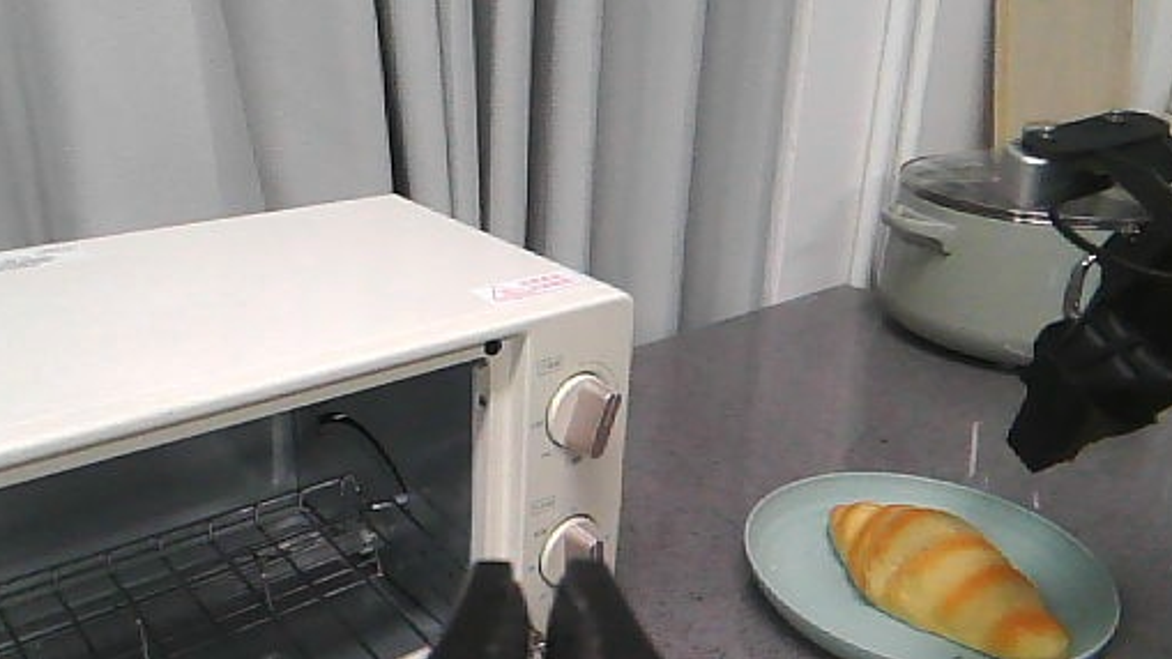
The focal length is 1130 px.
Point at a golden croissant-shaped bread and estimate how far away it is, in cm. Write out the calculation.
Location: (917, 561)
Edges: (925, 630), (975, 531)
Apparent size = √((975 − 925)² + (630 − 531)²) = 111 px
Physical size ≈ 6.0 cm
Distance from the camera = focal length × physical size / apparent size = 1130 × 6.0 / 111 = 61.1 cm
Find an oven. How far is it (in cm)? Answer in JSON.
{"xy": [348, 418], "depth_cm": 58.1}
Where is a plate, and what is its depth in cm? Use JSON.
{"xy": [800, 572], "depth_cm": 64.6}
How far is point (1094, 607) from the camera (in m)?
0.622
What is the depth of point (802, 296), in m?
1.104
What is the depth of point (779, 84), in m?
0.999
